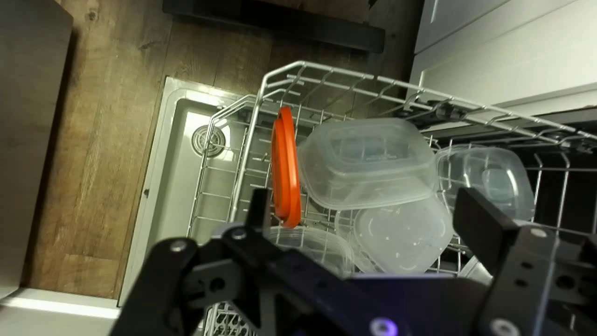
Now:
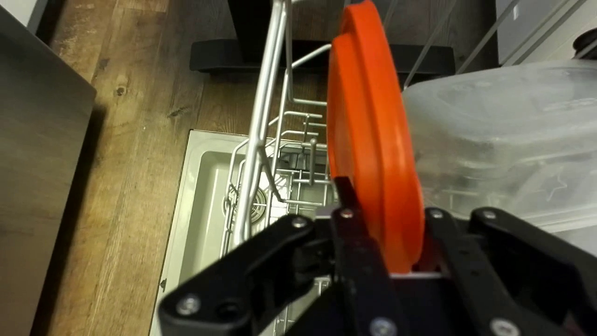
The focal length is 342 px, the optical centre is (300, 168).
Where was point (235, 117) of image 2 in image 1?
[200, 58]
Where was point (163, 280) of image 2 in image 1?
[146, 189]
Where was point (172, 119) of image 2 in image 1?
[142, 51]
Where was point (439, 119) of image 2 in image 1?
[324, 156]
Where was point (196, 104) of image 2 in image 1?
[165, 41]
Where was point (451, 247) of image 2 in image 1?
on the gripper
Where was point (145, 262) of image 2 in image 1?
[121, 170]
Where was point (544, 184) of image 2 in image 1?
[356, 191]
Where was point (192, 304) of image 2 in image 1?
on the gripper
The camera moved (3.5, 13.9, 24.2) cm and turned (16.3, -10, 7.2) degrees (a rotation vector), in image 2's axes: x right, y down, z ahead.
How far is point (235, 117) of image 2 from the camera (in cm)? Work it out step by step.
In image 1: (200, 58)
Lens distortion: small
With the camera's turn undone = (200, 58) rotated by (-16.3, 10, -7.2) degrees = (259, 169)
Parallax in y = 169 - 117 = 52 px
Pixels from centre = 169 - 168 = 1 px
Depth = (focal length * move down - pixels from centre * move ahead) / parallax = (342 * 13.9 - 1 * 24.2) / 52 = (4753.8 - 24.2) / 52 = 4729.6 / 52 = 91.0 cm
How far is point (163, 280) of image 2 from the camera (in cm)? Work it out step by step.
In image 1: (146, 189)
Lens distortion: small
With the camera's turn undone = (146, 189) rotated by (-16.3, 10, -7.2) degrees = (216, 303)
Parallax in x = 216 - 163 = 53 px
Pixels from centre = 216 - 300 = -84 px
Depth = (focal length * move right - pixels from centre * move ahead) / parallax = (342 * 3.5 - (-84) * 24.2) / 53 = (1197 - (-2032.8)) / 53 = 3229.8 / 53 = 60.9 cm
